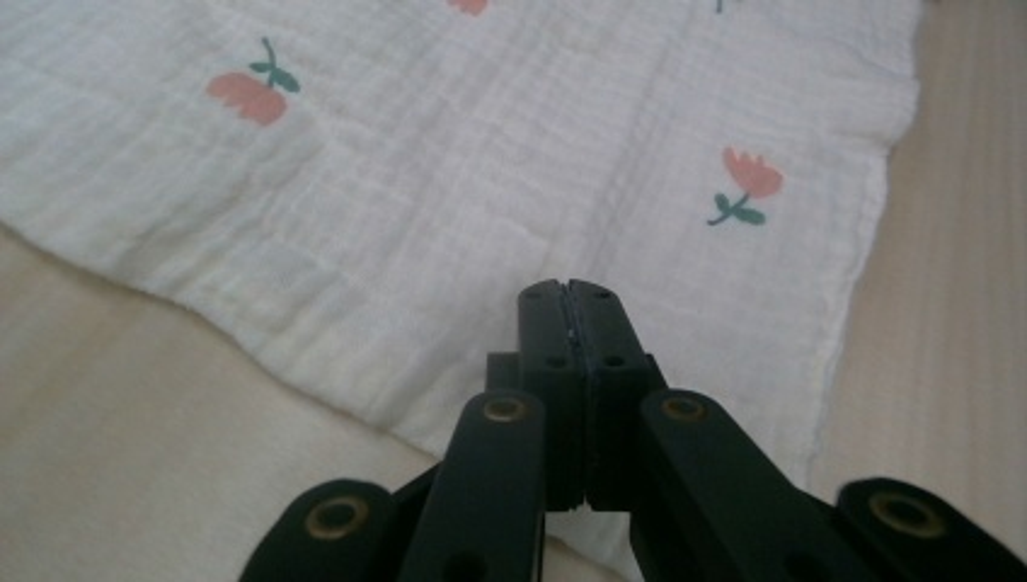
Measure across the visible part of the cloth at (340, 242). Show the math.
Real size ≈ 20.0 cm
Edge pixels: (37, 242), (870, 242)
Apparent size = 870 − 37 = 833 px
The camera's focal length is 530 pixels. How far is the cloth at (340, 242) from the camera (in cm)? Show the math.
Depth = focal length × real size / apparent size = 530 × 20.0 / 833 = 12.7 cm
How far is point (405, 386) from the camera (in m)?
0.107
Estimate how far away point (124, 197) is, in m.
0.113
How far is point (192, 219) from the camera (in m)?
0.114
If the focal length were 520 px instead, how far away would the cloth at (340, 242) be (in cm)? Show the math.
Depth = focal length × real size / apparent size = 520 × 20.0 / 833 = 12.5 cm
